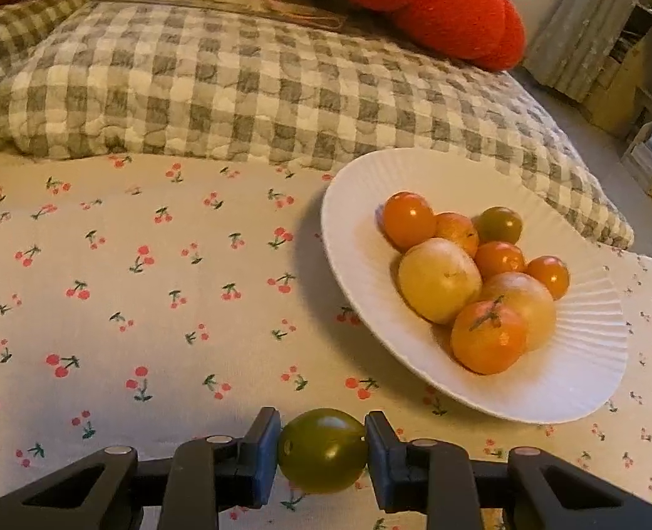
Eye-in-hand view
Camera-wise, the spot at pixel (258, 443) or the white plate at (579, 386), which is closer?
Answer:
the spot at pixel (258, 443)
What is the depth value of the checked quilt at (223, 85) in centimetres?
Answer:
around 30.2 cm
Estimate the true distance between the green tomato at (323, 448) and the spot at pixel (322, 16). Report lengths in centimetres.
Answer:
around 40.7 cm
